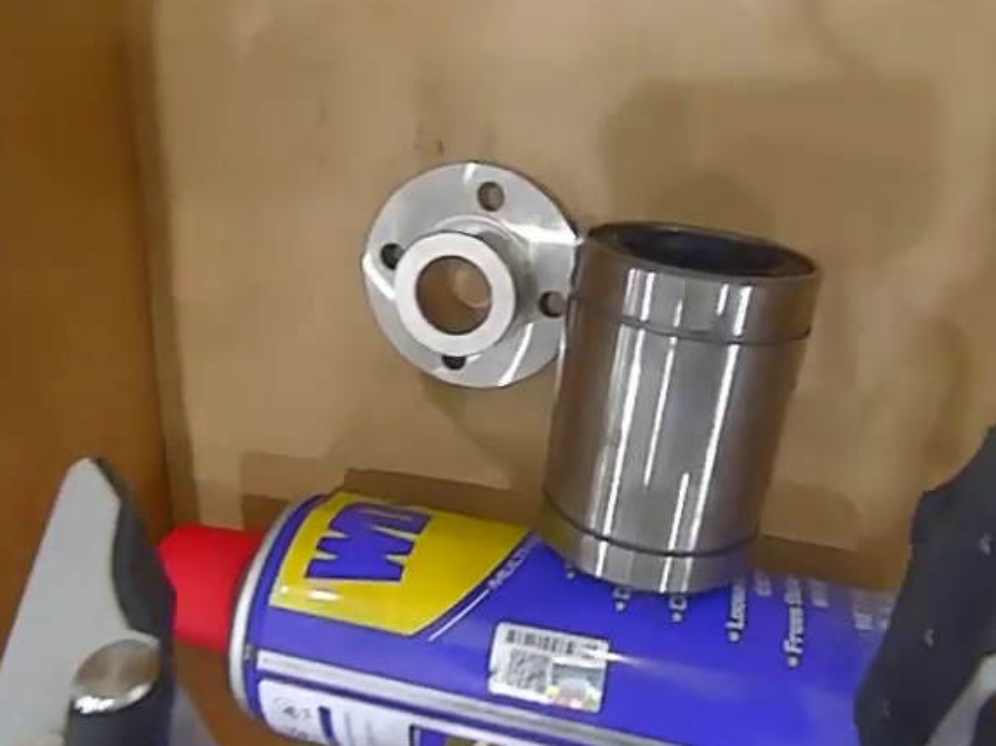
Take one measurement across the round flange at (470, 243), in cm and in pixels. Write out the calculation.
True size ≈ 5.5 cm
Edges: (446, 383), (485, 162)
Size in the image = √((485 - 446)² + (383 - 162)²) = 224 px
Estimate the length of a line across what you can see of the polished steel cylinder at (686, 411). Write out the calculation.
True size ≈ 4.7 cm
Edges: (559, 388), (783, 430)
Size in the image = √((783 - 559)² + (430 - 388)²) = 228 px
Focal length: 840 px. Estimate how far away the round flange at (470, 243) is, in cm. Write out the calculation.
Distance = focal length × true size / size in the image = 840 × 5.5 / 224 = 20.6 cm
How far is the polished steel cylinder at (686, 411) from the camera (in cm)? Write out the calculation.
Distance = focal length × true size / size in the image = 840 × 4.7 / 228 = 17.3 cm
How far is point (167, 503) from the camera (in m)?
0.262
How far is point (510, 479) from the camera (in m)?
0.231
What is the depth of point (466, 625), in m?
0.185
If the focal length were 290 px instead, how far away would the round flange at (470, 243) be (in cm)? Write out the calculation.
Distance = focal length × true size / size in the image = 290 × 5.5 / 224 = 7.1 cm
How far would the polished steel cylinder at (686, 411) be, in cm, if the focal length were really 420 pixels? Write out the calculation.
Distance = focal length × true size / size in the image = 420 × 4.7 / 228 = 8.7 cm
